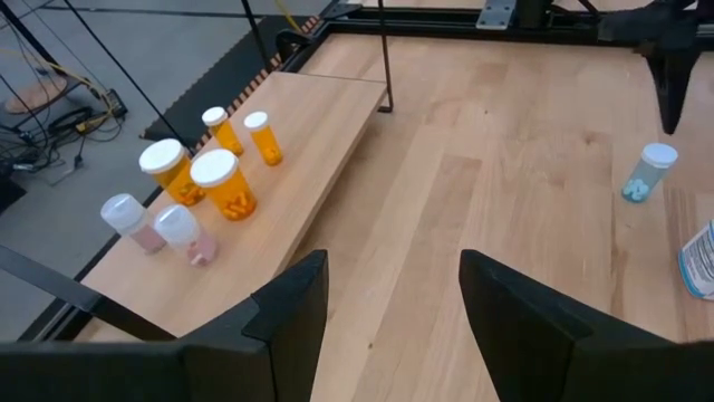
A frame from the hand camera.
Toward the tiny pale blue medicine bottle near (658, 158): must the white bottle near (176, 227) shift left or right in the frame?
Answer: Right.
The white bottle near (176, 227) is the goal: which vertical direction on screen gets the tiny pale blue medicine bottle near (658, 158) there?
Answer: Down.
